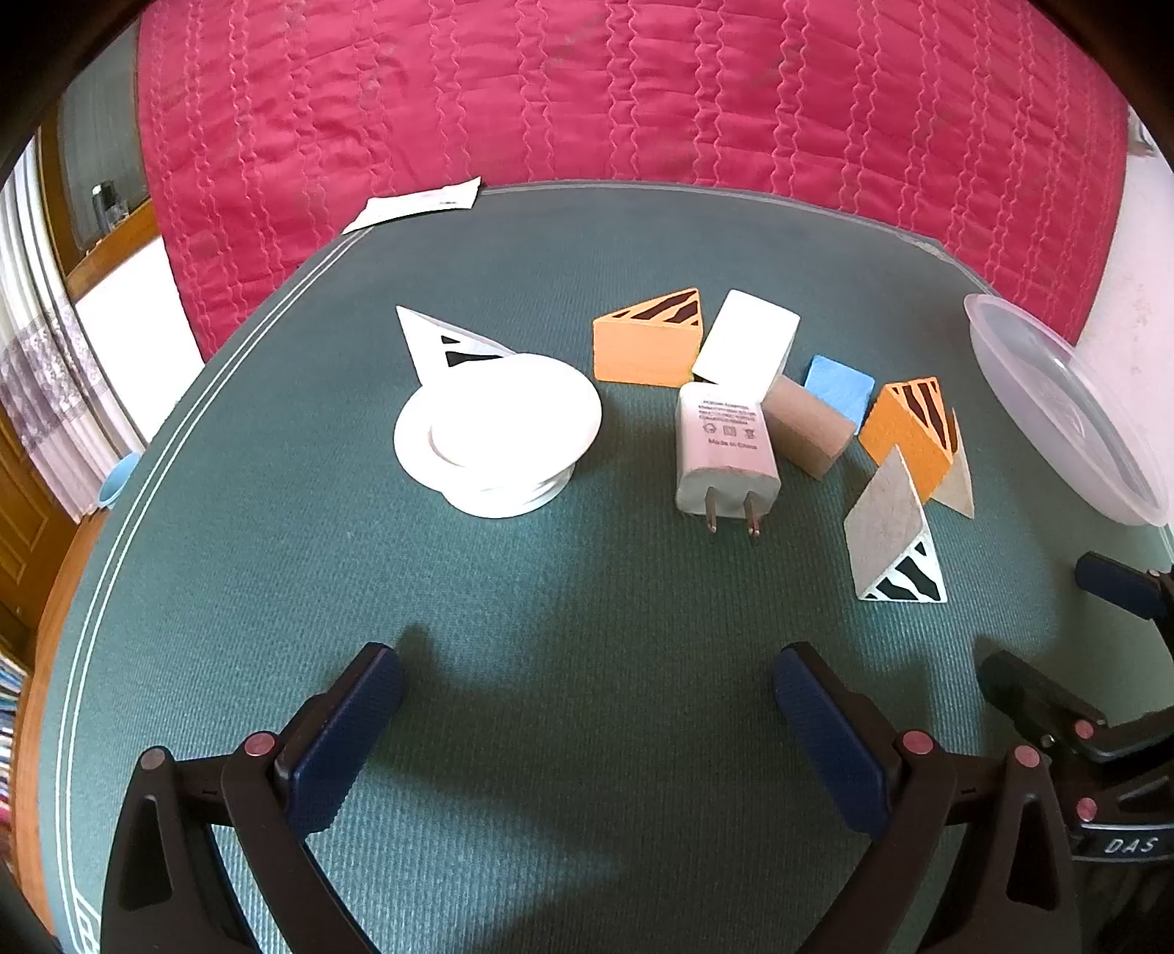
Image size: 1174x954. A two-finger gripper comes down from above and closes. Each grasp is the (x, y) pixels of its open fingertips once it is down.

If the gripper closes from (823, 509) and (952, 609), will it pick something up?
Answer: Yes

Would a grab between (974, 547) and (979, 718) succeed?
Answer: No

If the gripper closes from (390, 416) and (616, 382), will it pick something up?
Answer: Yes

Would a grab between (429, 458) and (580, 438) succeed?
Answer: No

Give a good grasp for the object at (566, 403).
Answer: [[384, 442], [619, 398]]

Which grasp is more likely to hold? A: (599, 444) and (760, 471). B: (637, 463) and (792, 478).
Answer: B

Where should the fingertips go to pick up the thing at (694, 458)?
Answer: [[641, 465], [789, 478]]

